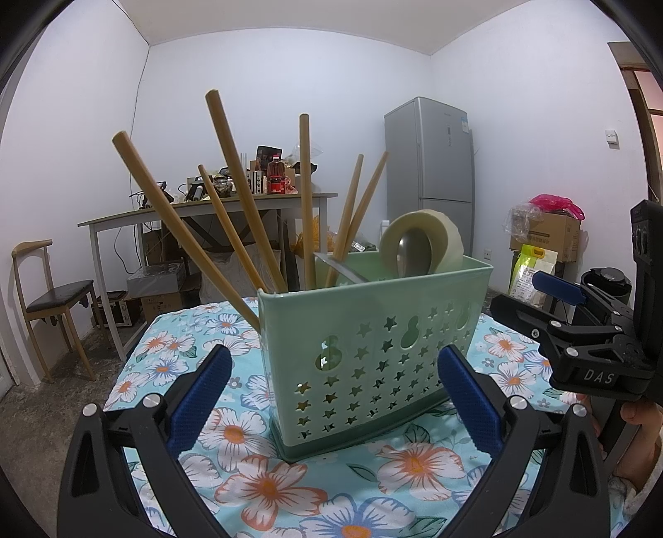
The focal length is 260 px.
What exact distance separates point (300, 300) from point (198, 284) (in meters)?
1.38

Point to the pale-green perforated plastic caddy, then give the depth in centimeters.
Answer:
(373,331), 14.9 centimeters

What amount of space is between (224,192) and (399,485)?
4.412ft

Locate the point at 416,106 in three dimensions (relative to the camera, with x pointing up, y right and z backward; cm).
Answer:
(143.8, 69.5, -166.1)

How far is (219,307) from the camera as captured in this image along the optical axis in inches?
16.67

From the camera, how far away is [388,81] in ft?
6.86

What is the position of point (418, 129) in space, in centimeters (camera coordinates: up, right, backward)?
(122.6, 70.5, -172.7)

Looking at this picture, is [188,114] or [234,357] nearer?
[234,357]

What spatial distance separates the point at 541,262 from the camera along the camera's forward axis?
113.4 cm

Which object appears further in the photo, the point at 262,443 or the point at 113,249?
the point at 113,249

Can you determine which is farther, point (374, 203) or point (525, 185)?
point (374, 203)

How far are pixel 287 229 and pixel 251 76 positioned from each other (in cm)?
160.4

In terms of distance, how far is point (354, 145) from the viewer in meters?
2.19

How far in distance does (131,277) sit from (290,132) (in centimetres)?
177.6

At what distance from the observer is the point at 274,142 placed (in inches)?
79.15

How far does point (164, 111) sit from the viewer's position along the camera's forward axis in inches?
64.45

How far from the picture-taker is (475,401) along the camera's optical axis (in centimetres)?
7.1

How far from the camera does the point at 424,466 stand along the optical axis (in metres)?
0.14
